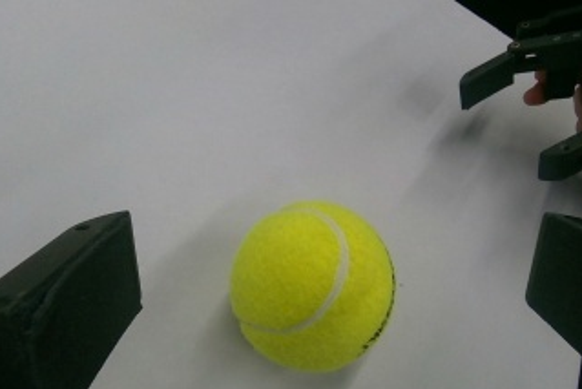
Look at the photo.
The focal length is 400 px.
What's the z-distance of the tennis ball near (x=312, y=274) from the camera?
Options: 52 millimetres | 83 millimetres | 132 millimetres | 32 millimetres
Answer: 132 millimetres
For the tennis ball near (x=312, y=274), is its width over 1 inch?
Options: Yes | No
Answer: Yes
